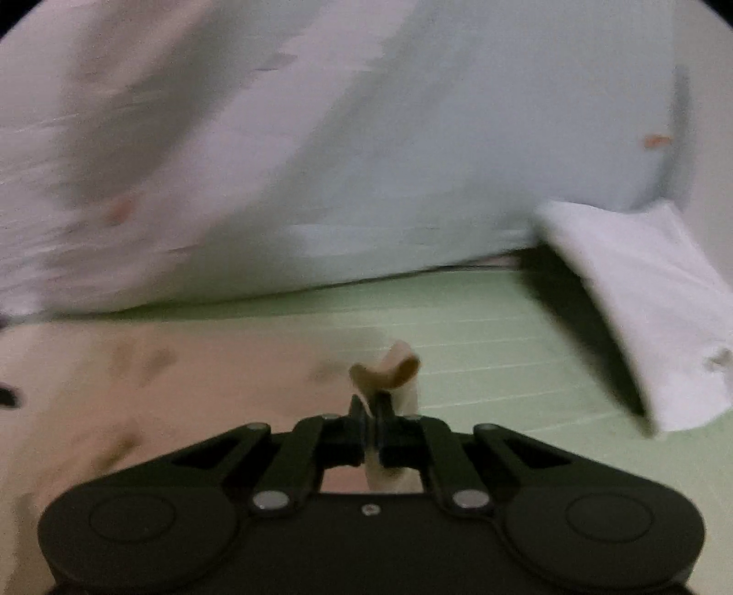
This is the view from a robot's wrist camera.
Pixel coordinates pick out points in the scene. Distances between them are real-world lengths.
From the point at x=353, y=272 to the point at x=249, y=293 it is 0.150 m.
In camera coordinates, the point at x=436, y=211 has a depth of 0.412 m.
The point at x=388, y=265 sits 0.455 m from the camera.
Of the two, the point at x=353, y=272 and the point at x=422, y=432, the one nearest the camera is the point at x=422, y=432.
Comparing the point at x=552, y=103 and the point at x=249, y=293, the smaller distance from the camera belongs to the point at x=552, y=103.
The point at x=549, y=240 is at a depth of 0.441 m.
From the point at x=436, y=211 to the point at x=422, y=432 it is 0.367 m.
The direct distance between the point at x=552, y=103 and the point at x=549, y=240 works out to 0.199 m.
